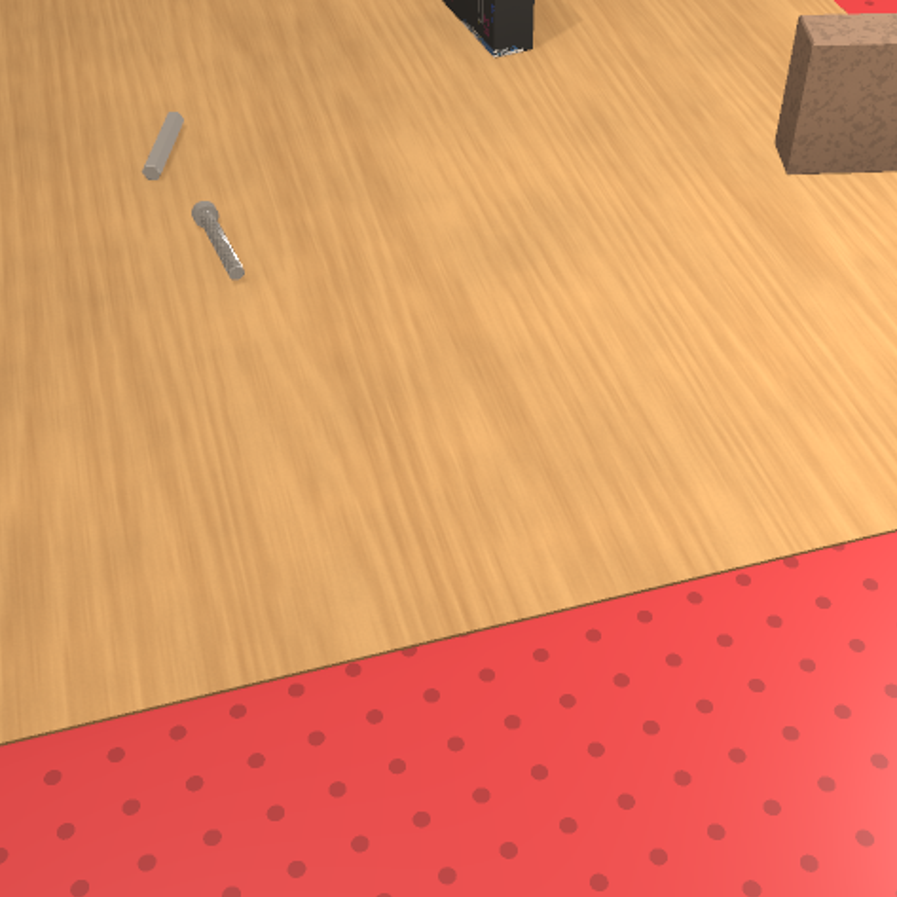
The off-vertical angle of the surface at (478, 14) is 0 deg.
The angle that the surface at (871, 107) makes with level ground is 90 deg.
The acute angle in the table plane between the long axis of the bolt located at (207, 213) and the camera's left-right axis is 66 deg.
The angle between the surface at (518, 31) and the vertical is 0 deg.
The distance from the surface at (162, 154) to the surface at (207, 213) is 47 mm.
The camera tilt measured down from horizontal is 45 deg.
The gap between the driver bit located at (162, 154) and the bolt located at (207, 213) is 33 mm.
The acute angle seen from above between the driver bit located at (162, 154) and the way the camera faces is 6 deg.
